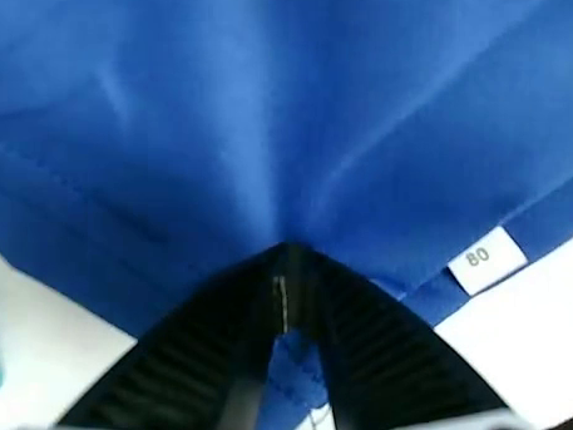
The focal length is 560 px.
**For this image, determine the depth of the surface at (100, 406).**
86 mm

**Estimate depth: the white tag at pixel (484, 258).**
127 mm

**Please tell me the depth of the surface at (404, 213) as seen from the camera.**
122 mm

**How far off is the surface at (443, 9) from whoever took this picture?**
101 mm

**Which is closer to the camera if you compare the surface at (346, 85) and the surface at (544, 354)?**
the surface at (346, 85)

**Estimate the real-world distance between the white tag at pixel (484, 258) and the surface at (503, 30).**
51 mm

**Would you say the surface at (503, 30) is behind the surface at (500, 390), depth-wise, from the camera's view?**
no

